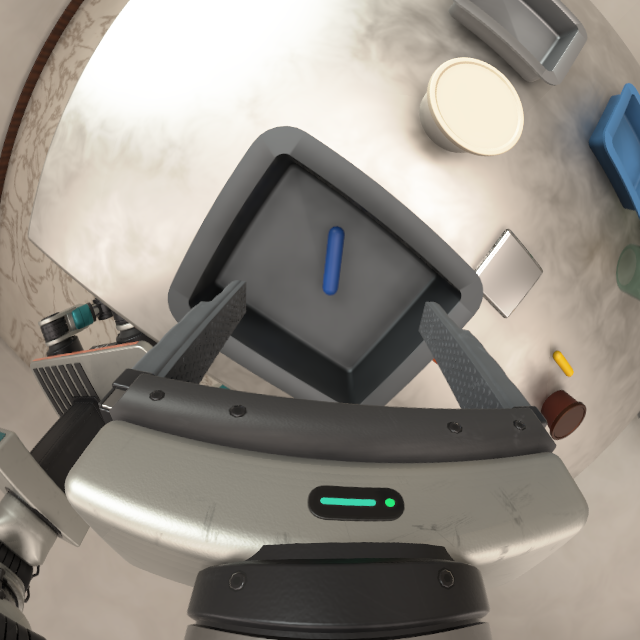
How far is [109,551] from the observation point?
102.2 centimetres

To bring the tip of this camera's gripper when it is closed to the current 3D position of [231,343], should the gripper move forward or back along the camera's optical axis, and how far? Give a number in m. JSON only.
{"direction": "forward", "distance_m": 0.084}

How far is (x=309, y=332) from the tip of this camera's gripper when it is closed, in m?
0.17

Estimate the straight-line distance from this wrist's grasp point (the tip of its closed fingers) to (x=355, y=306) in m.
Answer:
0.15

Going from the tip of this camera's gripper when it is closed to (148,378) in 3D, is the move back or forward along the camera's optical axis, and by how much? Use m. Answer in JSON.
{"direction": "back", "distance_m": 0.131}

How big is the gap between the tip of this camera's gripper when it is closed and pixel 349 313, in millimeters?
151

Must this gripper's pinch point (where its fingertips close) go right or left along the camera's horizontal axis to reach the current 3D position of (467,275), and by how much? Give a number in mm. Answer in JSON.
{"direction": "right", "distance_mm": 129}

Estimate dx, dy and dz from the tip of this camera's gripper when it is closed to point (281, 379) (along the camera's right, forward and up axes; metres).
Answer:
(-0.052, 0.100, -0.073)

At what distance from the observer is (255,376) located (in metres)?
0.40

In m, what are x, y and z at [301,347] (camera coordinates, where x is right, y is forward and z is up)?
(-0.023, 0.364, -0.034)

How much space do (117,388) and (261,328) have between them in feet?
0.84

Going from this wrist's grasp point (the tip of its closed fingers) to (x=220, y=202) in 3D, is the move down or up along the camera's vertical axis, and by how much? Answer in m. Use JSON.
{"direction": "up", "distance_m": 0.094}

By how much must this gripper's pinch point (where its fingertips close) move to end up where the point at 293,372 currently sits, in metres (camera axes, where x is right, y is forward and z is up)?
(-0.039, 0.101, -0.066)

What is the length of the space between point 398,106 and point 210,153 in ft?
0.72

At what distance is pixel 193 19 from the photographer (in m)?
0.20

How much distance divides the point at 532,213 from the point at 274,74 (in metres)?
0.36

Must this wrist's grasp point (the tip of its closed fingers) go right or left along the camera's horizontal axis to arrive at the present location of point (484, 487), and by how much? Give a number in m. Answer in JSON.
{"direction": "right", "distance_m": 0.026}

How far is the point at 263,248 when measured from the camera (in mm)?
327

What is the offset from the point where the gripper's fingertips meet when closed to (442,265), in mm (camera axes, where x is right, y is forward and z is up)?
(102, 43, 40)

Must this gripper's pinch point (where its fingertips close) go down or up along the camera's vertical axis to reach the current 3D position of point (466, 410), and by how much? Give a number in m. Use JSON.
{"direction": "down", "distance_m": 0.037}
